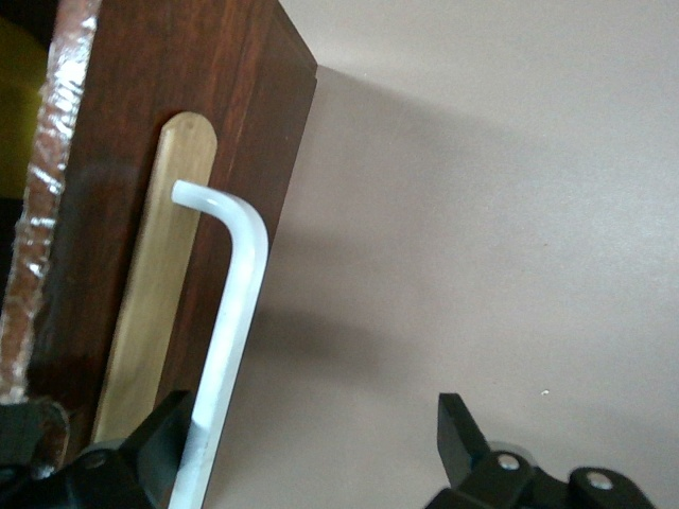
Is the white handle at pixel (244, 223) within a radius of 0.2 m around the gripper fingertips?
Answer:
Yes.
